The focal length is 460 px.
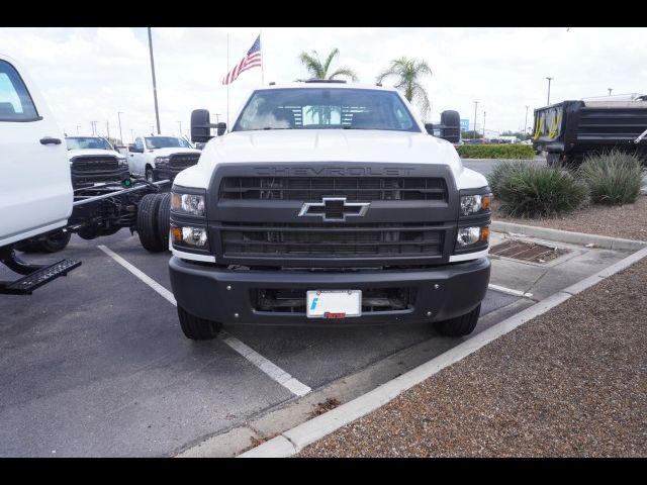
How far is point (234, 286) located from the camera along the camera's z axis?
9.02 ft

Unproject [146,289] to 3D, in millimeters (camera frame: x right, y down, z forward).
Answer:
(-1937, 513, 5055)

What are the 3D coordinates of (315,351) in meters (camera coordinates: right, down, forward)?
(-0.06, 0.83, 3.55)

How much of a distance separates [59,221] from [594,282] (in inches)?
204

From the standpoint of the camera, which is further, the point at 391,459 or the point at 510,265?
the point at 510,265

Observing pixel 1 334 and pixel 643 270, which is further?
pixel 643 270

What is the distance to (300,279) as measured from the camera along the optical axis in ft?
8.98

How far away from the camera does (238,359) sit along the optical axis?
3.42 m

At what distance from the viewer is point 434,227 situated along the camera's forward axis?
2.84 meters

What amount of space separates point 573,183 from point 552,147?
335 cm

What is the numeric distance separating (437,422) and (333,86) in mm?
3424

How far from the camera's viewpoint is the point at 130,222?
6.46m

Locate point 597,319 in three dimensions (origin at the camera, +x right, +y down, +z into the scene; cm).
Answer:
(221, 62, 373)

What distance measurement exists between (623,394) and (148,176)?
15988mm

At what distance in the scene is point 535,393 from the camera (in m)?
2.74

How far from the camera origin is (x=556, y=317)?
3799mm

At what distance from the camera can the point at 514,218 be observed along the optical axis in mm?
8195

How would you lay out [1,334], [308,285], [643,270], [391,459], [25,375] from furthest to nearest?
[643,270]
[1,334]
[25,375]
[308,285]
[391,459]

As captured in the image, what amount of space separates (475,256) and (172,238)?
1960mm

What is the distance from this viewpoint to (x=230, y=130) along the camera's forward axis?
13.9ft

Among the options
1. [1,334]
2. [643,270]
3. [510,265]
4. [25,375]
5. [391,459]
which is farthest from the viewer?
[510,265]

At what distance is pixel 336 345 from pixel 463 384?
1125mm

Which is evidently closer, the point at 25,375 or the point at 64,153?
the point at 25,375
